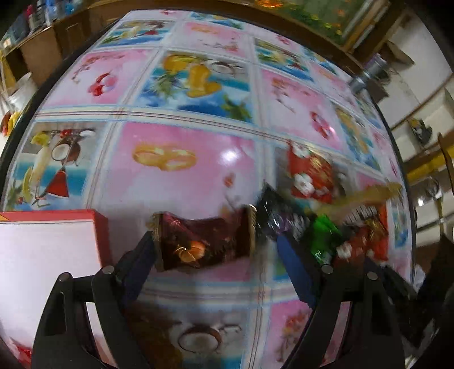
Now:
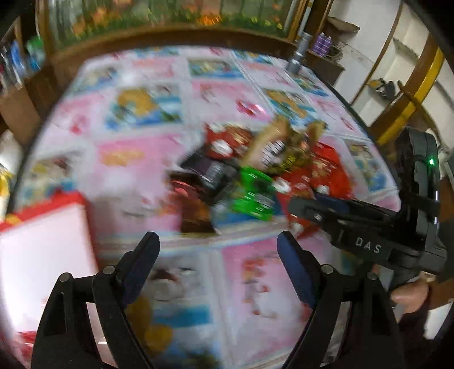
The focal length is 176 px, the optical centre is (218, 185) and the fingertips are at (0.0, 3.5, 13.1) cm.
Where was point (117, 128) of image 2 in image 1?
[160, 105]
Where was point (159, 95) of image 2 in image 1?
[222, 74]
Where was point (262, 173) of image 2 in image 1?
[336, 229]
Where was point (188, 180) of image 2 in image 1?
[260, 220]
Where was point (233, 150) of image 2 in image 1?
[314, 190]
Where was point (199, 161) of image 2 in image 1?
[284, 202]
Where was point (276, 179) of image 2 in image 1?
[344, 241]
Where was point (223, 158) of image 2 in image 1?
[303, 199]
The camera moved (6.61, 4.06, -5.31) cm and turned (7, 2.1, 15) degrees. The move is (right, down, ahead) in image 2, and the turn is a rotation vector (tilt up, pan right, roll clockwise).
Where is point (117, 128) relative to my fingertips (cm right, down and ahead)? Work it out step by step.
In image 1: (160, 105)
Lens distortion: too large to triangulate
Depth by eye ≈ 22.0 cm
Right of the camera ≈ -14.9 cm
Down from the camera ≈ -8.6 cm
Offset = (right, down, depth) − fingertips = (-14.9, -8.6, 22.0) − (0.0, 3.5, 13.1) = (-14.9, -12.1, 8.9) cm
Is that point where the fingertips would close? no
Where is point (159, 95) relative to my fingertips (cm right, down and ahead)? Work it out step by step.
In image 1: (222, 74)
Lens distortion: too large to triangulate
Depth by eye ≈ 26.9 cm
Right of the camera ≈ -10.4 cm
Down from the camera ≈ -16.0 cm
Offset = (right, down, depth) − fingertips = (-10.4, -16.0, 26.9) − (0.0, 3.5, 13.1) = (-10.4, -19.5, 13.8) cm
Is that point where the fingertips would close? no
